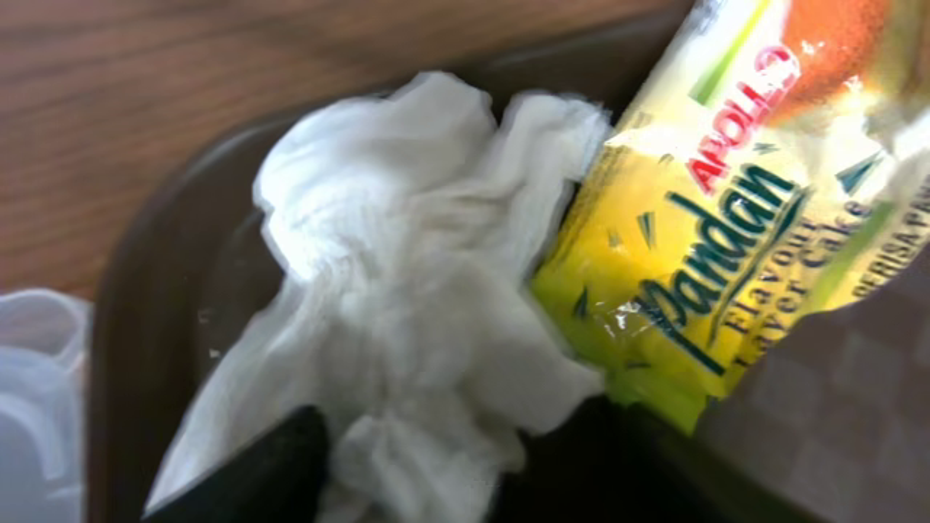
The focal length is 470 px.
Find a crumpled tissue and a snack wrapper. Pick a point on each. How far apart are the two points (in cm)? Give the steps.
Crumpled tissue: pixel (423, 291), depth ≈ 8.5 cm
Snack wrapper: pixel (727, 218), depth ≈ 9.3 cm
Gap across the image ≈ 6.1 cm
Depth gap = 9.3 − 8.5 = 0.8 cm
Total distance = √(gap across the image² + depth gap²) = √(6.1² + 0.8²) = 6.2 cm
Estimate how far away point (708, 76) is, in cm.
9.9
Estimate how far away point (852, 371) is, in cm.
10.0
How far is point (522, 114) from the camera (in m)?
0.103
